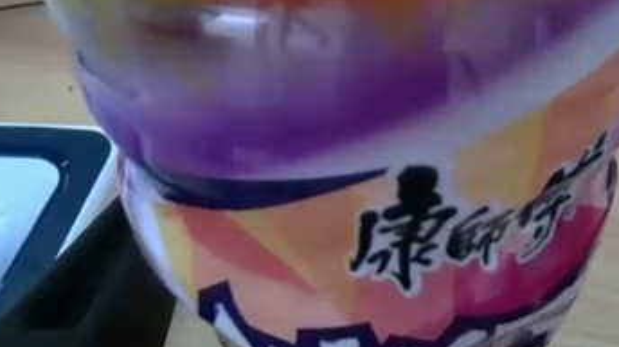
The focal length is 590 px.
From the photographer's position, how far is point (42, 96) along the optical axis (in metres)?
0.35

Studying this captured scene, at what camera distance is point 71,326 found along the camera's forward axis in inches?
3.28

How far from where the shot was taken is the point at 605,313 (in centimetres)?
20.1

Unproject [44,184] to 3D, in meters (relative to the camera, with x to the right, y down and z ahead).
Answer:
(-0.074, 0.003, 0.180)

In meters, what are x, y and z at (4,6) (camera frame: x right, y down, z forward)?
(-0.211, -0.118, 0.448)

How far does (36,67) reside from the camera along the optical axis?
376 mm

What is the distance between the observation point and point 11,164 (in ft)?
0.61

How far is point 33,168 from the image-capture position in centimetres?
18.5

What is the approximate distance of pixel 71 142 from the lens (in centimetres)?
19.0

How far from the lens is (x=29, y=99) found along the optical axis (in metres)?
0.35

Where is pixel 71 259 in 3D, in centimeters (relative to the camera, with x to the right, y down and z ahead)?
(-3.4, 1.2, 9.0)

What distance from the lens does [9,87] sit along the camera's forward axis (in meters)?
0.36
